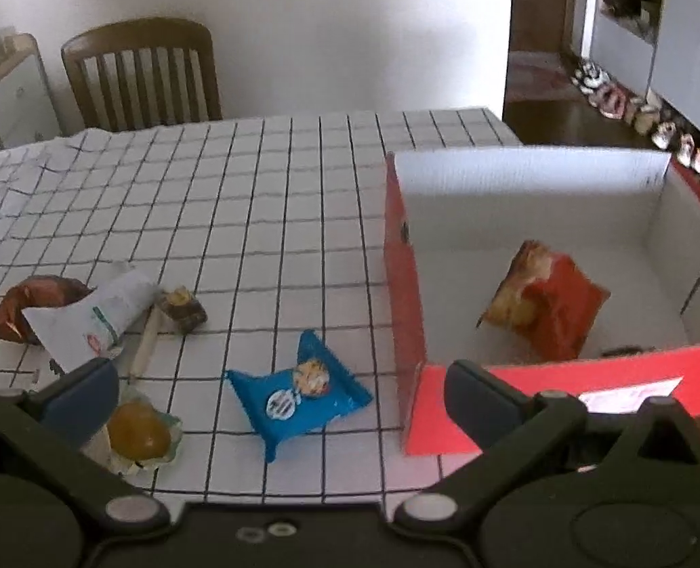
> In terms of depth, which comes first from the camera: the brown packet near (x=33, y=302) or the wooden chair near (x=141, y=73)? Tell me briefly.
Going with the brown packet.
> The red snack bag near (x=545, y=302): more than 60 centimetres from the lens or not?
no
> Depth order question: does the small brown cake near (x=181, y=306) come after the blue packet near (x=297, y=394) going away from the camera?
yes
> How far back from the lens is the yellow-orange snack near (x=137, y=427)? Tell me briefly.
That's 30.7 centimetres.
> What's the range from the camera to the white packet near (x=97, y=317)? Tell me briefly.
Close to 34.6 centimetres.
